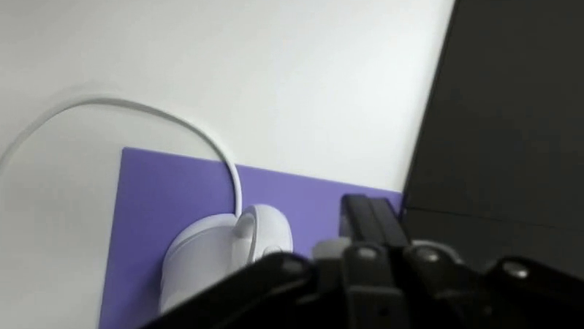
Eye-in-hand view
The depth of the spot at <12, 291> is 541 mm.
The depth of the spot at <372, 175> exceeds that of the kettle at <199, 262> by 92 mm.
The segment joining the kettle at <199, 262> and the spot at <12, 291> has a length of 224 mm.
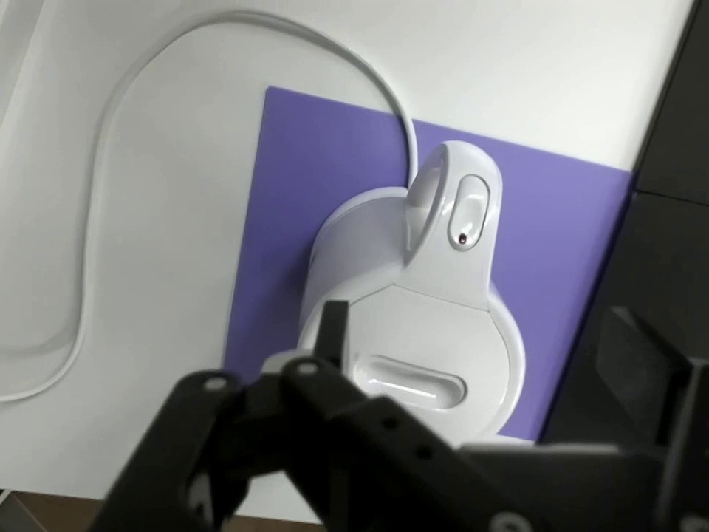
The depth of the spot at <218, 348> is 476 mm.
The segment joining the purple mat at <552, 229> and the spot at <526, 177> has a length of 49 mm.
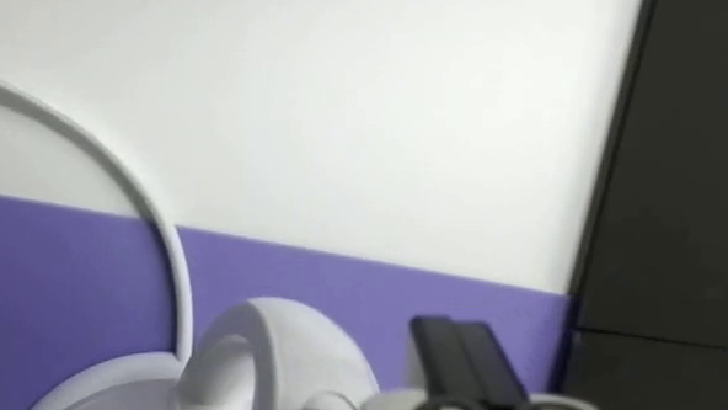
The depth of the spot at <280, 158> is 364 mm.
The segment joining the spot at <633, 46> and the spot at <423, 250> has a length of 126 mm.
